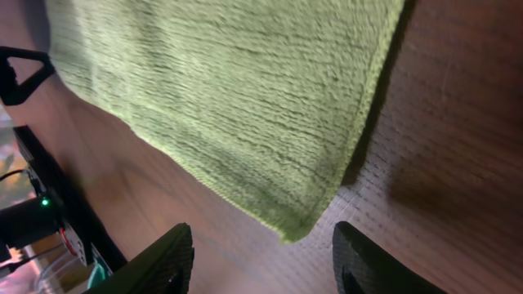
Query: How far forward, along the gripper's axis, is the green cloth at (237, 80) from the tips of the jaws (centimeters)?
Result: Looks like 5.9 cm.
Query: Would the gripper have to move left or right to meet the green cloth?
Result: Left, no doubt.
